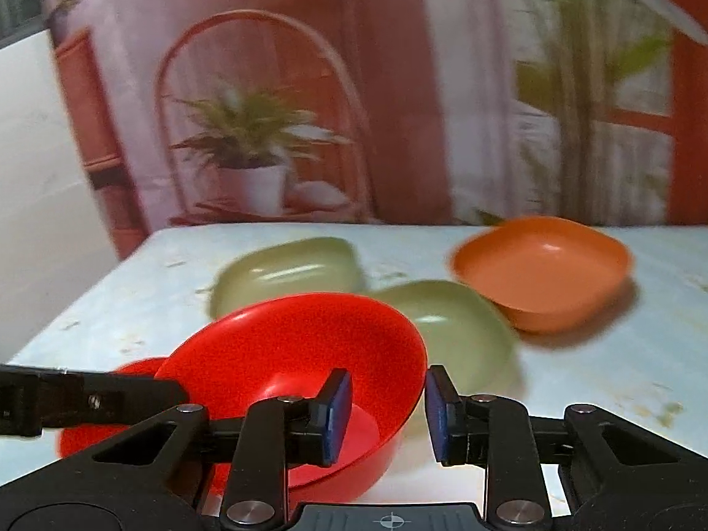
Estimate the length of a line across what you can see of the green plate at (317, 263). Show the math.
True size ~ 15.3 cm
Opposite edges: (212, 288), (358, 261)
Size in pixels = sqrt((358 - 212)**2 + (288 - 261)**2) = 148 px
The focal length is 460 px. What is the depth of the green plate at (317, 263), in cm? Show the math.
Distance = focal length * true size / size in pixels = 460 * 15.3 / 148 = 47.6 cm
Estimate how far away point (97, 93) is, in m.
0.78
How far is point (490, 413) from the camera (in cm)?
9.0
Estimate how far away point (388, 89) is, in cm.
57.3
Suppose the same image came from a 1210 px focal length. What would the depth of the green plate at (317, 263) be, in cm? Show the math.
Distance = focal length * true size / size in pixels = 1210 * 15.3 / 148 = 125.1 cm
